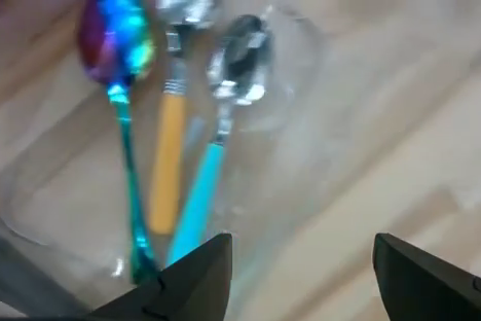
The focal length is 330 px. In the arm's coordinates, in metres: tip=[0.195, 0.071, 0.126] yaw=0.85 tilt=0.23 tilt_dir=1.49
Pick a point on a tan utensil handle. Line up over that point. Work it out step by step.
Tan utensil handle: at (165, 176)
Spot straight below the gripper: (254, 174)
Offset right in the image ≈ -0.060 m
Offset up in the image ≈ 0.003 m
Image right, in the arm's axes = (cos(yaw), sin(yaw)) = (cos(0.85), sin(0.85)) = (0.660, 0.751)
Image up, in the arm's axes = (-sin(yaw), cos(yaw)) = (-0.751, 0.660)
Move = offset right · image right + offset up · image up = -0.060 · (0.660, 0.751) + 0.003 · (-0.751, 0.660) = (-0.042, -0.043) m
Goal = tip + move = (0.195, 0.071) + (-0.042, -0.043) = (0.153, 0.028) m
Distance to move = √((-0.042)² + (-0.043)²) = 0.060 m
Lined up already (within 0.02 m)? 0.060 ≥ 0.02, so no
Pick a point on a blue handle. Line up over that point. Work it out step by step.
Blue handle: at (191, 227)
Spot straight below the gripper: (254, 174)
Offset right in the image ≈ -0.046 m
Offset up in the image ≈ -0.034 m
Image right, in the arm's axes = (cos(yaw), sin(yaw)) = (cos(0.85), sin(0.85)) = (0.660, 0.751)
Image up, in the arm's axes = (-sin(yaw), cos(yaw)) = (-0.751, 0.660)
Move = offset right · image right + offset up · image up = -0.046 · (0.660, 0.751) + (-0.034) · (-0.751, 0.660) = (-0.005, -0.057) m
Goal = tip + move = (0.195, 0.071) + (-0.005, -0.057) = (0.190, 0.014) m
Distance to move = √((-0.005)² + (-0.057)²) = 0.057 m
Lined up already (within 0.02 m)? 0.057 ≥ 0.02, so no
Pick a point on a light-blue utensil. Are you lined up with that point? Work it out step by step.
Light-blue utensil: at (242, 61)
Spot straight below the gripper: (254, 174)
Offset right in the image ≈ -0.008 m
Offset up in the image ≈ 0.077 m
Image right, in the arm's axes = (cos(yaw), sin(yaw)) = (cos(0.85), sin(0.85)) = (0.660, 0.751)
Image up, in the arm's axes = (-sin(yaw), cos(yaw)) = (-0.751, 0.660)
Move = offset right · image right + offset up · image up = -0.008 · (0.660, 0.751) + 0.077 · (-0.751, 0.660) = (-0.063, 0.045) m
Goal = tip + move = (0.195, 0.071) + (-0.063, 0.045) = (0.132, 0.116) m
Distance to move = √((-0.063)² + 0.045²) = 0.077 m
Lined up (within 0.02 m)? 0.077 ≥ 0.02, so no
